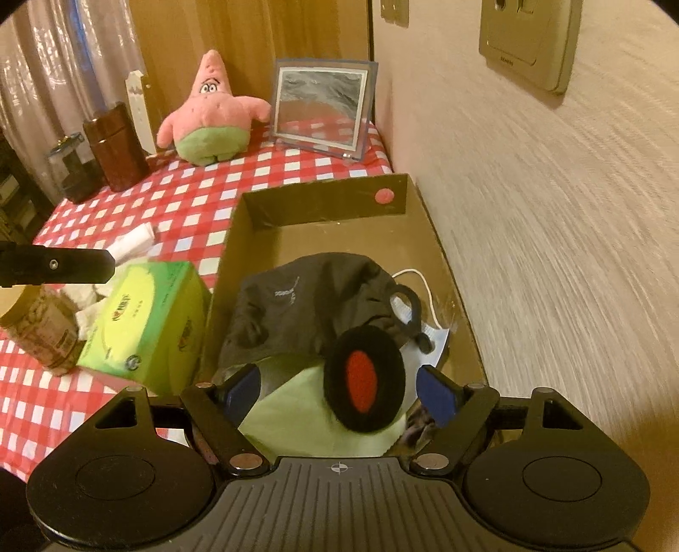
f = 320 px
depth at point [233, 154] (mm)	568
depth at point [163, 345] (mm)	244
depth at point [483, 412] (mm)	80
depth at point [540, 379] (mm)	139
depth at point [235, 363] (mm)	240
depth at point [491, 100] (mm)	154
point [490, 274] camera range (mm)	201
